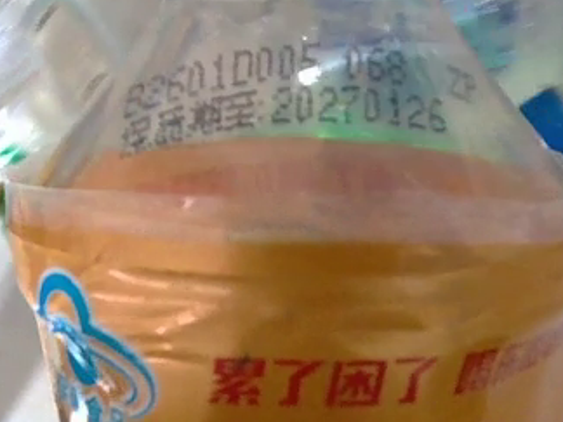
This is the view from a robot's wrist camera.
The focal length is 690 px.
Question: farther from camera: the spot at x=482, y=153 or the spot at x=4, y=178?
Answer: the spot at x=4, y=178

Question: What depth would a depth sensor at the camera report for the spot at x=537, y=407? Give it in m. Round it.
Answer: ~0.06 meters

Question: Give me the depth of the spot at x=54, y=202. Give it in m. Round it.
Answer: ~0.06 meters

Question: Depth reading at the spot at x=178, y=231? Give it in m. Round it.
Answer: ~0.06 meters

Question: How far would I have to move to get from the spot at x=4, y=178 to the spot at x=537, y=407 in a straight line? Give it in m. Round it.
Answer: ~0.53 meters

